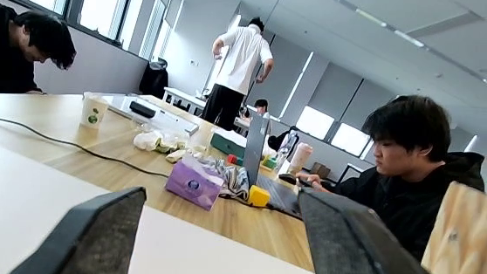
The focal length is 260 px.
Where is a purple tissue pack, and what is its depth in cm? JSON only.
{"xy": [193, 182], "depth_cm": 53.4}
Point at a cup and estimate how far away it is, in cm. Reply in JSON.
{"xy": [94, 108], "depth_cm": 66.9}
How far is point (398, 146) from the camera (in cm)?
79.7
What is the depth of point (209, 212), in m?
0.515
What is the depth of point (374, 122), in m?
0.819
